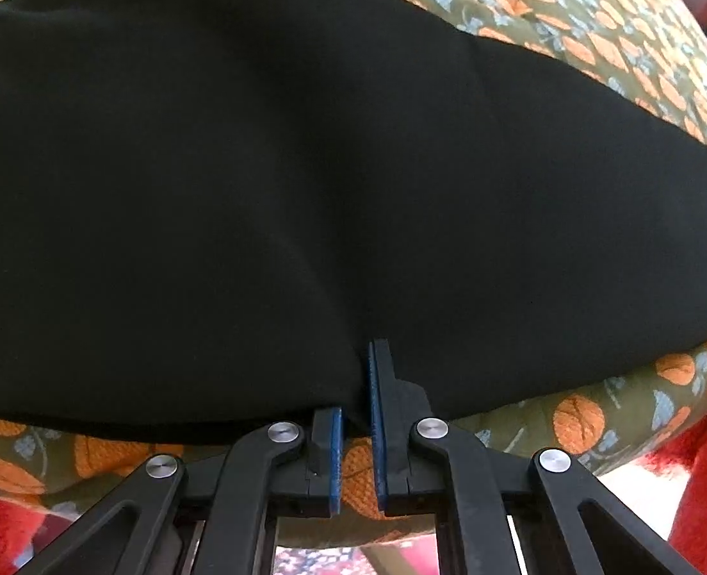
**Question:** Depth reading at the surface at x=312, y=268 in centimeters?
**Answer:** 12.8cm.

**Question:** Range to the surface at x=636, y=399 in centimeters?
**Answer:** 14.3cm.

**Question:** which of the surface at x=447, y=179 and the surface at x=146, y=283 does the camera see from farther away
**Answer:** The surface at x=447, y=179.

